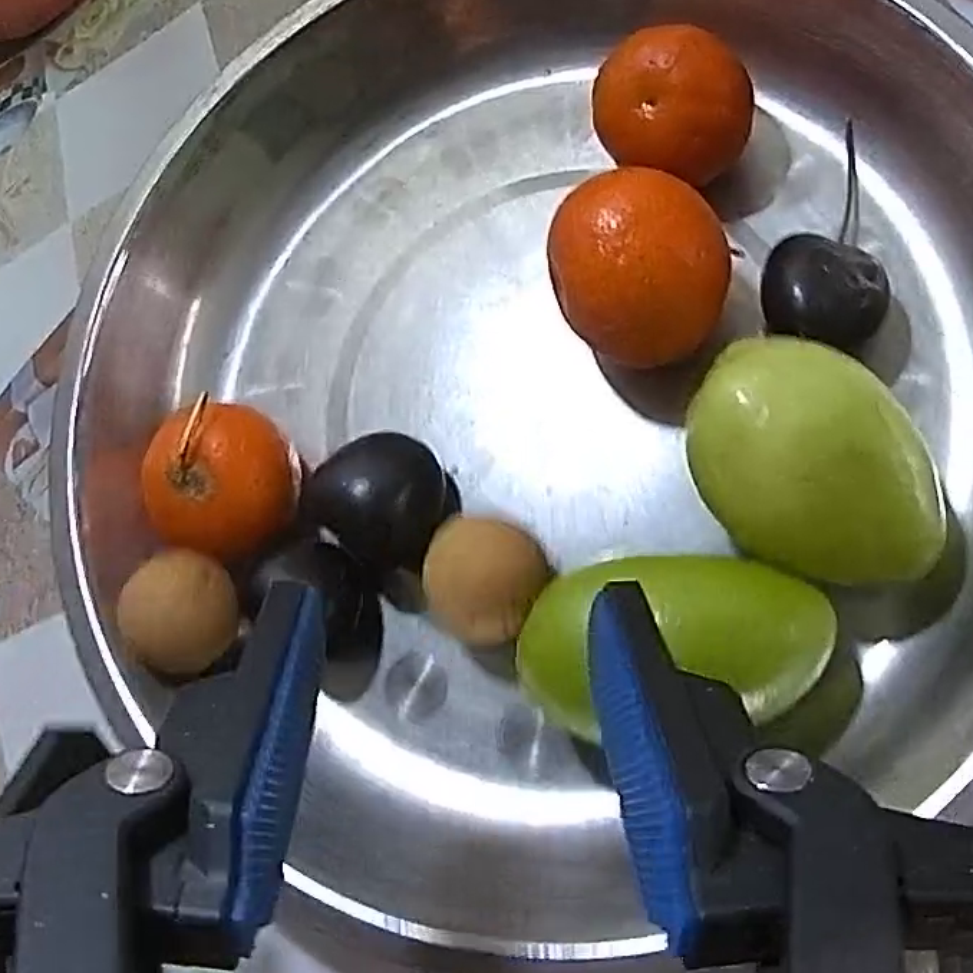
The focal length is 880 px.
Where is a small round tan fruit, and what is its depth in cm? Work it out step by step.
Position in the image: (488, 570)
Opposite edges: (448, 631), (512, 525)
Size in the image = sqrt((512 - 448)^2 + (631 - 525)^2) = 124 px
Real size ≈ 2.4 cm
Distance = focal length * real size / size in the image = 880 * 2.4 / 124 = 17.0 cm
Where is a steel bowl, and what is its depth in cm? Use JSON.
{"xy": [327, 246], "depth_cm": 22.5}
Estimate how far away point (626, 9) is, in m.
0.20
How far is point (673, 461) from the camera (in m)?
0.18
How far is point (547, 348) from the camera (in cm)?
19.8
